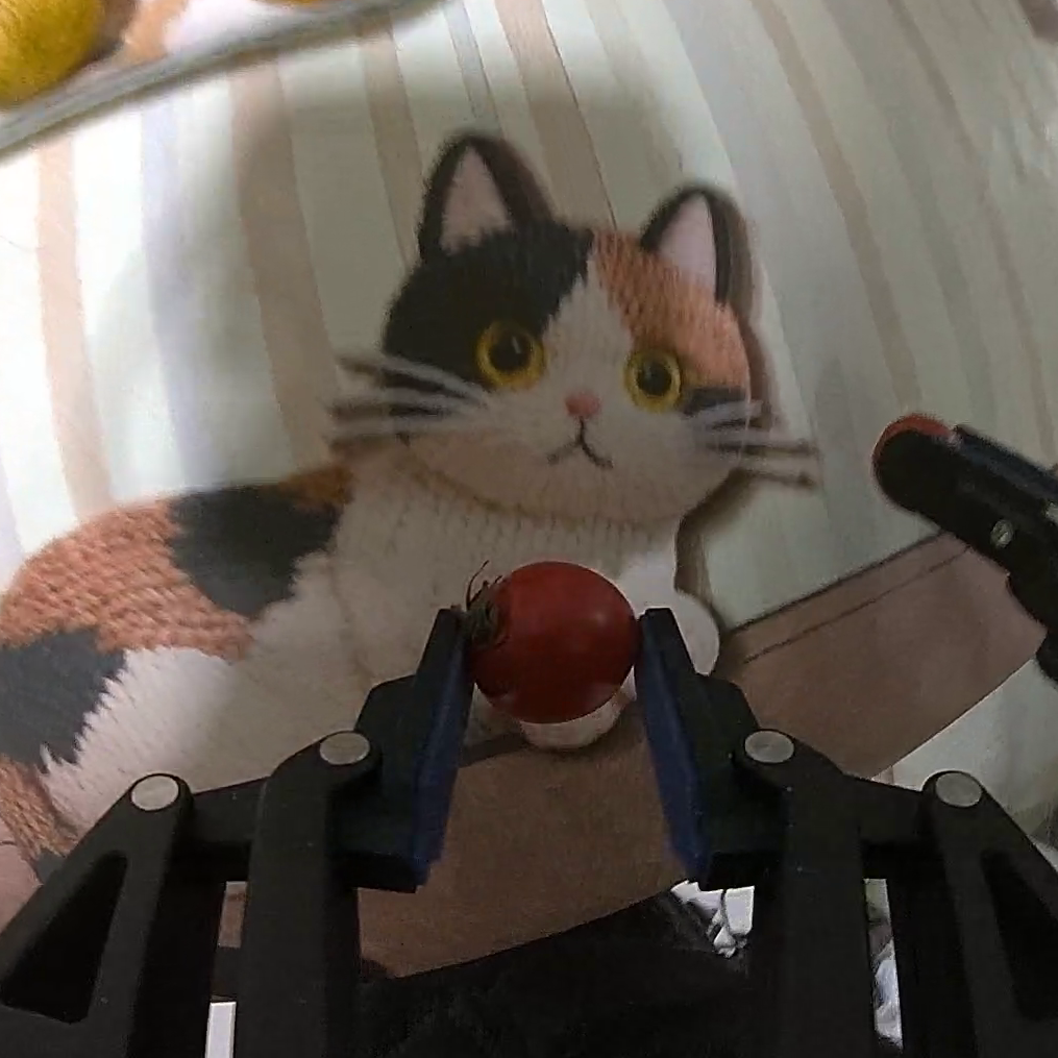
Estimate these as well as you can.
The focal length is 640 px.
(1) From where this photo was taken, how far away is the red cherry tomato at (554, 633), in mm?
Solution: 102 mm
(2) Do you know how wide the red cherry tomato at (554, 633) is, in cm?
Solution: 2.9 cm
